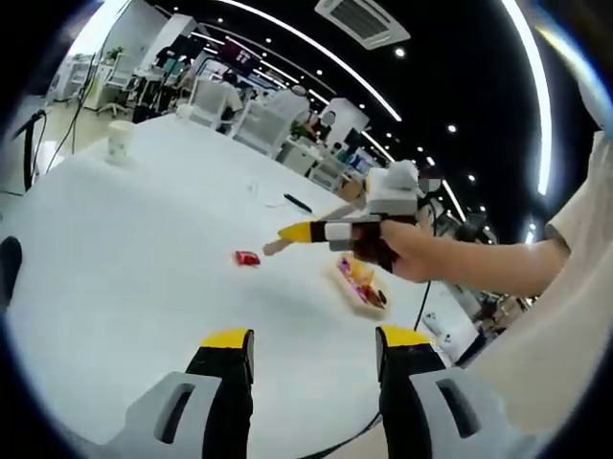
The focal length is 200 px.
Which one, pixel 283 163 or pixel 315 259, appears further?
pixel 283 163

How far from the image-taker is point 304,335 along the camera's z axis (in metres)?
0.293

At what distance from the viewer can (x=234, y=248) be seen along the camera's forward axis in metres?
0.352

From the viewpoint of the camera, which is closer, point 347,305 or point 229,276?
point 229,276

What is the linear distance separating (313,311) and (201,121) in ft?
6.738

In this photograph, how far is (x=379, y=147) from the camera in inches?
200.80

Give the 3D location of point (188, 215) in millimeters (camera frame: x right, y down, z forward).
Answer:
(-231, -36, 332)

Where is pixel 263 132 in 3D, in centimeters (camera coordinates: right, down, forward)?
(-45.1, -98.1, 173.4)

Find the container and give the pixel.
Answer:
(362, 284)

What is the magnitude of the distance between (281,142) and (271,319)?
6.508 ft

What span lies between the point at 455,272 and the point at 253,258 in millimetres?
315

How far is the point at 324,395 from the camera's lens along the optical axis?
0.216 m

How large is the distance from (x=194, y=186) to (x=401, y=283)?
2.717 feet

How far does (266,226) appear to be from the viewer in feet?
1.601

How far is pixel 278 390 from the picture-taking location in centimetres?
19.2

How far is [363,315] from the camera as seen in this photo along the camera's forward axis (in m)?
0.436

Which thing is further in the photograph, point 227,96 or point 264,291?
point 227,96

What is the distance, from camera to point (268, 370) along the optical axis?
210 mm
